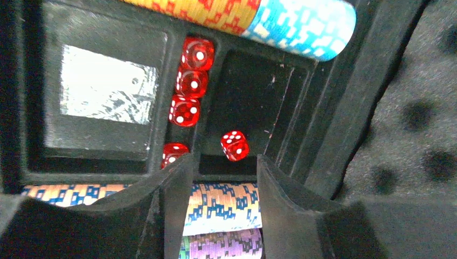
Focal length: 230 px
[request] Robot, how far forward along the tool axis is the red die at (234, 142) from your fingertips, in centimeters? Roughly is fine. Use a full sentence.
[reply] Moving straight along its axis, the tool tip reaches the level of the red die at (234, 142) after 3 cm.
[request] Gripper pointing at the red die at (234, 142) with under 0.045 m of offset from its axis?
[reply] Yes.
